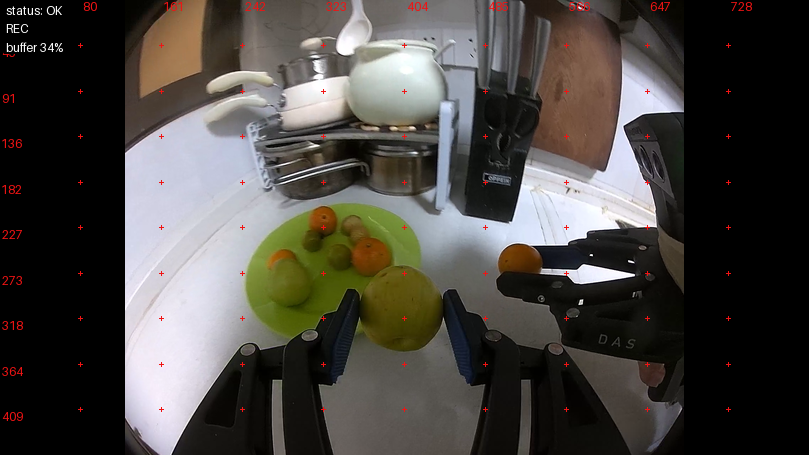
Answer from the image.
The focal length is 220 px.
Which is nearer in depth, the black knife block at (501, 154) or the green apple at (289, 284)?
the green apple

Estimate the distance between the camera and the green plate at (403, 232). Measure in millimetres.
283 millimeters

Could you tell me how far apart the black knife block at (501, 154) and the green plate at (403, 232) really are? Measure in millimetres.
177 millimeters

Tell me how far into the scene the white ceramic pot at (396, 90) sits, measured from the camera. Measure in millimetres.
244 millimeters

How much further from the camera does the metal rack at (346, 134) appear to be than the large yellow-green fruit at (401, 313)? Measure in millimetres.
196 millimeters

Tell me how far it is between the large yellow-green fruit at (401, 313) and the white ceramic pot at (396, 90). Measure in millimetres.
263 millimeters

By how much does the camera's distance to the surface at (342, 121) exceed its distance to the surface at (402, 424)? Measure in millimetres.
217 millimeters

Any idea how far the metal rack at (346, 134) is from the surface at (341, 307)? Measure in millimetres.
274 millimeters

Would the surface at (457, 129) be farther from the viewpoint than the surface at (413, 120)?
yes

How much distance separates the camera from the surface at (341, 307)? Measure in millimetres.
96 millimeters

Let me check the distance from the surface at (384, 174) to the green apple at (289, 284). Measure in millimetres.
249 millimeters

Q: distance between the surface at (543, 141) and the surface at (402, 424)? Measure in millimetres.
506 millimeters

